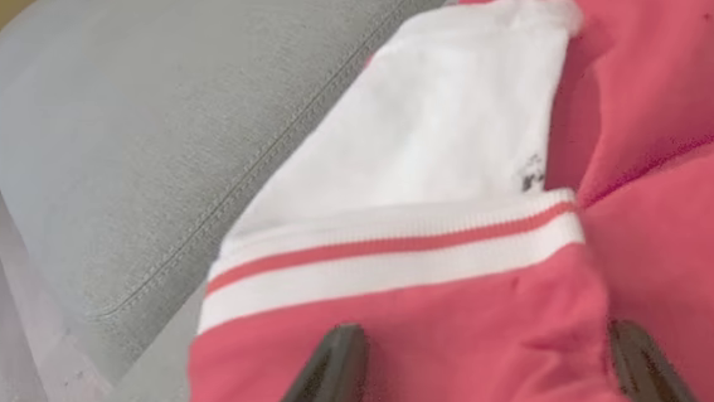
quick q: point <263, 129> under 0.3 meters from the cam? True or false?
false

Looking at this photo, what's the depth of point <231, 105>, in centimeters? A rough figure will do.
51 centimeters

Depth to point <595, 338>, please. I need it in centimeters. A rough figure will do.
9 centimeters

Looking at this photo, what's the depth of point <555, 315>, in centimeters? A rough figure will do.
9 centimeters

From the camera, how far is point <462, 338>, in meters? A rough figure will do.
0.10 meters

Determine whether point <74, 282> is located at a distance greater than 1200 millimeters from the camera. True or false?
false

